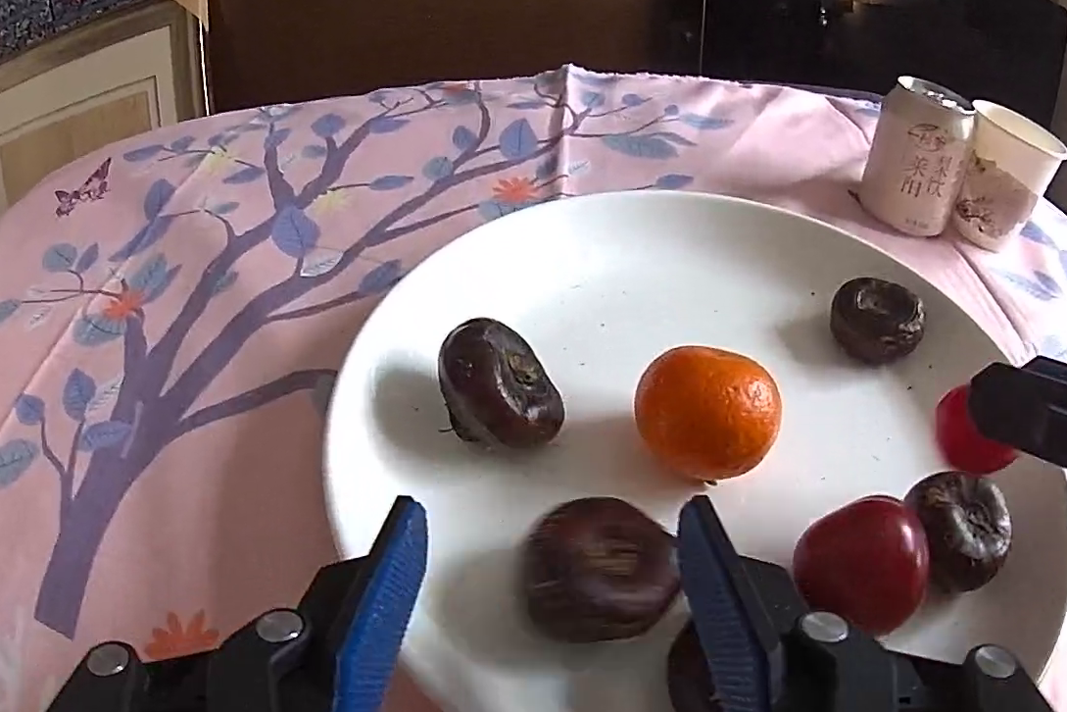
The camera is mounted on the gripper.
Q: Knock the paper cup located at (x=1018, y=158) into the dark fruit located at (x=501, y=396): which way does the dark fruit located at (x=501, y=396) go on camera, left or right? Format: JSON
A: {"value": "left"}
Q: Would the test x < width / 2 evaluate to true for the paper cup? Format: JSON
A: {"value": "no"}
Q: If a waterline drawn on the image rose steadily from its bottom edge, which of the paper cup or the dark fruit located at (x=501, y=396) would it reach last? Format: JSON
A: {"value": "the paper cup"}
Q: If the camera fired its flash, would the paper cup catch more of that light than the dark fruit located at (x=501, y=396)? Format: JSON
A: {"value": "no"}
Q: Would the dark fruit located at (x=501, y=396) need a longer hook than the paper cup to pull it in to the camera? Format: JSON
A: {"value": "no"}
